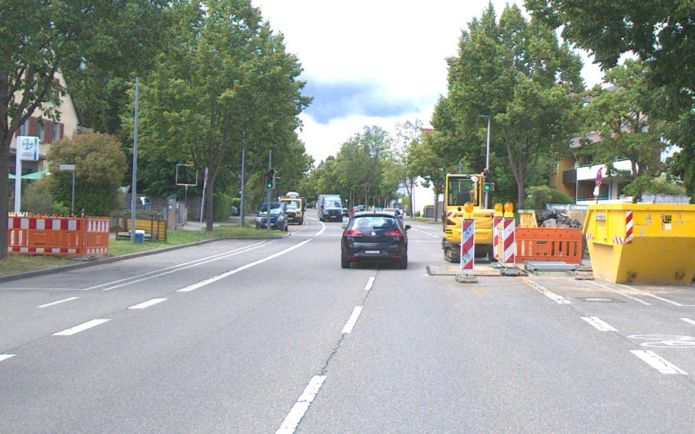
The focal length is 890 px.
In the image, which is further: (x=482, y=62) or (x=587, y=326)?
(x=482, y=62)

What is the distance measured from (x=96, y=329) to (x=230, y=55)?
33.3 m

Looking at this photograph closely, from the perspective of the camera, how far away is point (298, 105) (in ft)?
138

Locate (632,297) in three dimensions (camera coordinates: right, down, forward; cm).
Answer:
(512, 138, 1569)

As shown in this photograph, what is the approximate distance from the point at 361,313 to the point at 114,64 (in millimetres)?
10855

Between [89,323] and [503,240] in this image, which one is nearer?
[89,323]

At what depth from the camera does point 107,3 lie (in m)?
19.3

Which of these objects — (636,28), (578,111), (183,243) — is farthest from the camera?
(578,111)

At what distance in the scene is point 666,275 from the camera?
743 inches

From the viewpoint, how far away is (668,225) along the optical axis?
59.6 feet

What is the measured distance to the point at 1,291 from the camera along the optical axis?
54.6 ft

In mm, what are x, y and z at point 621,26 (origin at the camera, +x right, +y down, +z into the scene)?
(7398, -4904, 23539)

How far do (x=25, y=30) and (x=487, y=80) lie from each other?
34.1 metres

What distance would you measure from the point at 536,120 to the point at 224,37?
1828cm

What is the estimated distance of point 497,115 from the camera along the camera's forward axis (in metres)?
48.7

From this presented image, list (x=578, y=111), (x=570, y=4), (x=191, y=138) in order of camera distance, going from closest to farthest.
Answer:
1. (x=570, y=4)
2. (x=191, y=138)
3. (x=578, y=111)

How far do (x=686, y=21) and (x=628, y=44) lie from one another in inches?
85.5

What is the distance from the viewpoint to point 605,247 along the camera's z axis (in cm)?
2004

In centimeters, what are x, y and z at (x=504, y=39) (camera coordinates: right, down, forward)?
(905, -976, 5056)

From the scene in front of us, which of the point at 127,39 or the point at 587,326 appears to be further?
the point at 127,39

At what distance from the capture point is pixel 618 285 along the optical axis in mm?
18247

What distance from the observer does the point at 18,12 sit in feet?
59.9

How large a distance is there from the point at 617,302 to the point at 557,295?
4.32ft
